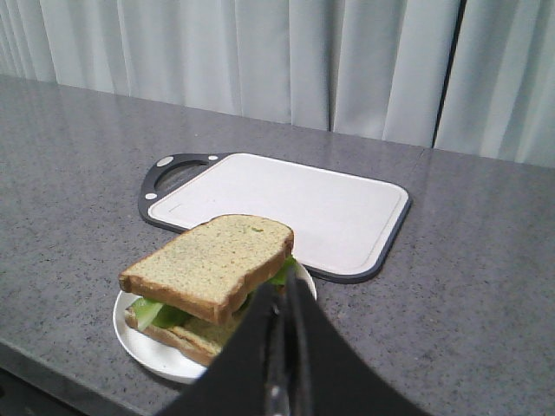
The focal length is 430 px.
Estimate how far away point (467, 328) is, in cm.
39.0
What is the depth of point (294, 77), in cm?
82.3
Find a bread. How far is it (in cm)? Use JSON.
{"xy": [205, 272], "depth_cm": 35.4}
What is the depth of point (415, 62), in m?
0.716
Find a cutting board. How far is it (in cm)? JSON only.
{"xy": [345, 217], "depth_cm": 54.7}
